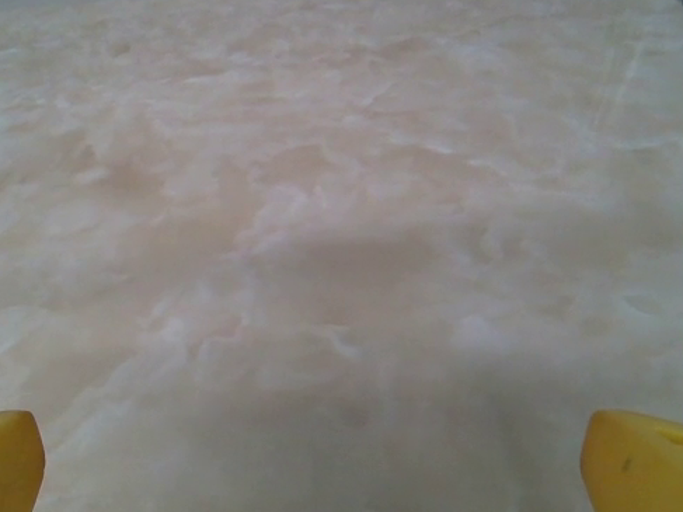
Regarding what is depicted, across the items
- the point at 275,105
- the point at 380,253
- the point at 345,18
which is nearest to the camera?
the point at 380,253

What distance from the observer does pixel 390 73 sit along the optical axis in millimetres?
322

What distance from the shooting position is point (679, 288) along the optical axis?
215 millimetres

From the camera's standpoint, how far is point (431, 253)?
231 mm

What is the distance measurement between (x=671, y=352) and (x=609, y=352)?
2.1 cm

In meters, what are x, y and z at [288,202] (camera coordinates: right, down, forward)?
(-0.025, -0.025, 0.254)

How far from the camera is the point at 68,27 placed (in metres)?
0.383

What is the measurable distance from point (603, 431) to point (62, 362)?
18.4 centimetres

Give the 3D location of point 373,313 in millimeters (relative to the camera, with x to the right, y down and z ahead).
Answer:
(12, 22, 212)

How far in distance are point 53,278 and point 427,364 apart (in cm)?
15.9

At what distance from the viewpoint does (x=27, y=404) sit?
192 mm

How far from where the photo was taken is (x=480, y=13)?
366 millimetres

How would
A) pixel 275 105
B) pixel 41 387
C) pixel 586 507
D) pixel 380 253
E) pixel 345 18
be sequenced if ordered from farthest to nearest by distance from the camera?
pixel 345 18 → pixel 275 105 → pixel 380 253 → pixel 41 387 → pixel 586 507

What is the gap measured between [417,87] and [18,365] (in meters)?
0.240

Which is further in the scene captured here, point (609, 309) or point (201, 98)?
point (201, 98)

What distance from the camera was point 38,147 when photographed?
290 millimetres

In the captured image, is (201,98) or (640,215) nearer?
(640,215)

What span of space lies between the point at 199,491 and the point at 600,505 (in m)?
0.120

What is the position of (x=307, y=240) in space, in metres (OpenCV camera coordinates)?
(-0.015, -0.007, 0.238)

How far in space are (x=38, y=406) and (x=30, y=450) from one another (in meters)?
0.118

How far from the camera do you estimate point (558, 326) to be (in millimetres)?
206

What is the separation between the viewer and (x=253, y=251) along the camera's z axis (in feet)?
0.771

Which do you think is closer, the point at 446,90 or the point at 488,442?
the point at 488,442
